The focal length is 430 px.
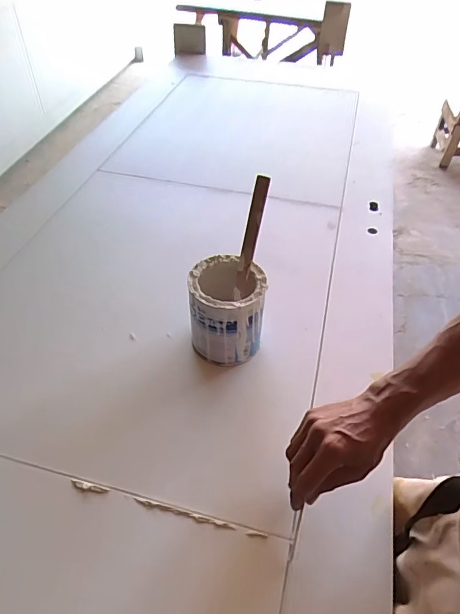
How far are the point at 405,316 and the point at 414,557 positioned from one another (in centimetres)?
156.0

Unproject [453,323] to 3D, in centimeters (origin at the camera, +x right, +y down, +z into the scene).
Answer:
(24.8, 1.8, 47.2)

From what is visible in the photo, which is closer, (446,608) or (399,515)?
(446,608)

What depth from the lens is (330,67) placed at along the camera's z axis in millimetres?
2206

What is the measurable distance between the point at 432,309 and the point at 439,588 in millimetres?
1774

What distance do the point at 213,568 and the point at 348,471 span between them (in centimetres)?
19.4

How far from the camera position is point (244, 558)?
0.488 metres

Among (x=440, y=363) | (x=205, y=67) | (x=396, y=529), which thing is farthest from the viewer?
(x=205, y=67)

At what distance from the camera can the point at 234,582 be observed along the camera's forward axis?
48.5 cm

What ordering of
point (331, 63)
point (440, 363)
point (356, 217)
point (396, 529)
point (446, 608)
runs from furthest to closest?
point (331, 63) > point (356, 217) > point (396, 529) > point (440, 363) > point (446, 608)

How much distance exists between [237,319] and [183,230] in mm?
566

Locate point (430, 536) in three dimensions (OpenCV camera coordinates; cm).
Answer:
(21.5, 24.5, 45.6)

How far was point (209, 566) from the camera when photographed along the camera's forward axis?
492 millimetres

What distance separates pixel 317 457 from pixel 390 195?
0.748 m

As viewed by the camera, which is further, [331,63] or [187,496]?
[331,63]

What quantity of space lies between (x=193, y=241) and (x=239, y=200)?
0.559ft

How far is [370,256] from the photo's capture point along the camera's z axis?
0.879 m

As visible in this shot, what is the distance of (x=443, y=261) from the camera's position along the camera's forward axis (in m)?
2.121

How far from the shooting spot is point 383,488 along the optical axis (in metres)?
0.539

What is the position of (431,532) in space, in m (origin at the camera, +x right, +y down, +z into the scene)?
(0.216, 0.242, 0.458)

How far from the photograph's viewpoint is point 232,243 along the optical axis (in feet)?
3.690

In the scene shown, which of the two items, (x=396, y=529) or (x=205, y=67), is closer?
(x=396, y=529)

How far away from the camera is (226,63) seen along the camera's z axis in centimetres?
147.0
